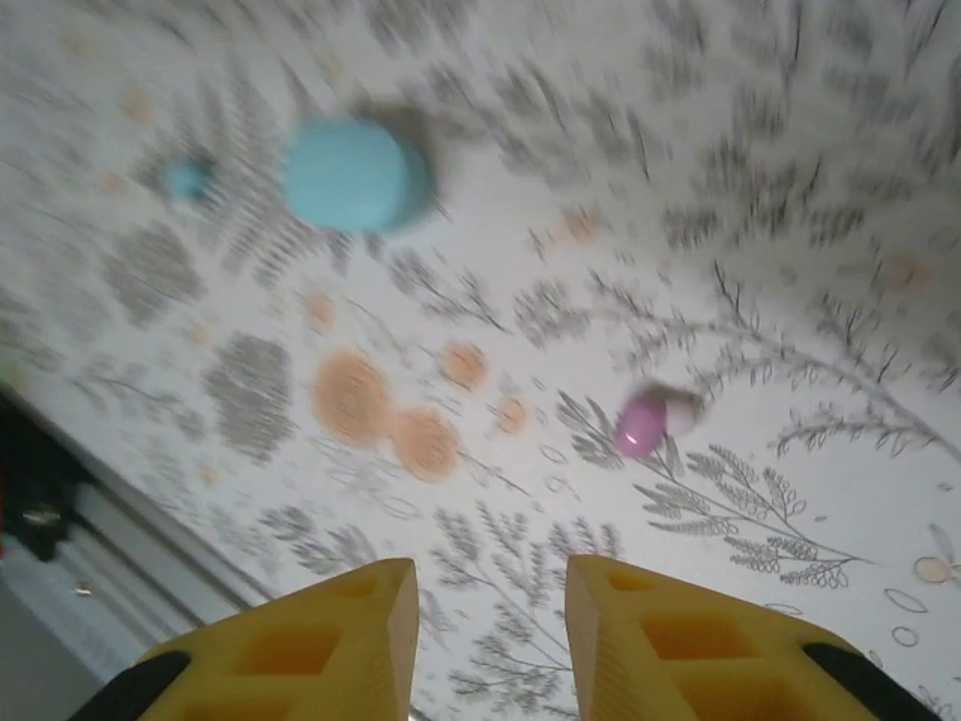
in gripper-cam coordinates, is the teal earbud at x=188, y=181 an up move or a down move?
Up from the camera's view.

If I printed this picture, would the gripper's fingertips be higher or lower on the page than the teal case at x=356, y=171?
The gripper's fingertips are lower in the picture.

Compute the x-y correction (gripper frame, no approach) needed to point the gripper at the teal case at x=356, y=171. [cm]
To center the teal case at x=356, y=171 on the tool axis, the gripper moves 4.7 centimeters to the left and 4.3 centimeters up.

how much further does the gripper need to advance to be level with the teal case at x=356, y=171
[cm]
I'd say 15.6 centimeters.

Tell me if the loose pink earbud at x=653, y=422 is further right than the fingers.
yep

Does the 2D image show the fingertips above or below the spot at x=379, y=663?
The fingertips appear above the spot at x=379, y=663 in the 2D image.

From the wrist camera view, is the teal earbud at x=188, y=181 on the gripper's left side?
yep

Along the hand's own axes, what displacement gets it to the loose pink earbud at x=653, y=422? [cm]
The gripper should go 5.6 centimeters to the right, 3.0 centimeters down and 9.8 centimeters forward.

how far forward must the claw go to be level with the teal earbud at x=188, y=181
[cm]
Looks like 21.4 centimeters.

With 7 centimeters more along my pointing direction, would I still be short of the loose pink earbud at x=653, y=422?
yep

